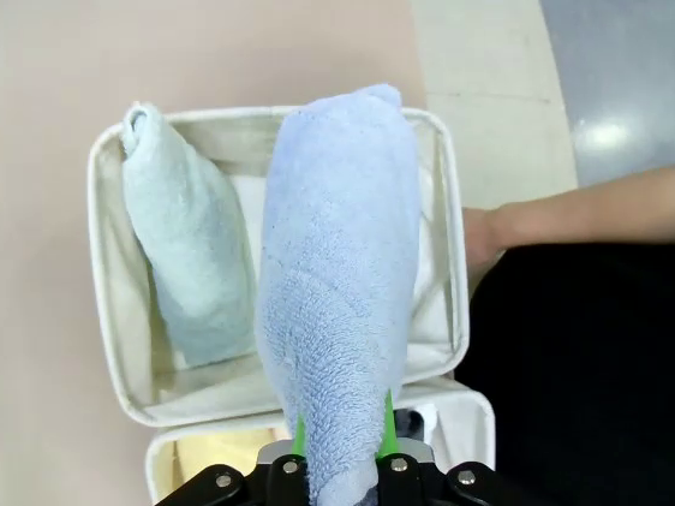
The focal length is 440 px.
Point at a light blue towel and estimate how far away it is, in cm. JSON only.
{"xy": [339, 292], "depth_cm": 14.7}
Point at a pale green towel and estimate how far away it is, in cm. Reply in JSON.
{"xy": [187, 248], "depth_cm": 28.4}
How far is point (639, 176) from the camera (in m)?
0.345
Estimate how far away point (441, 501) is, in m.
0.098
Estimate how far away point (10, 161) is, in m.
0.351
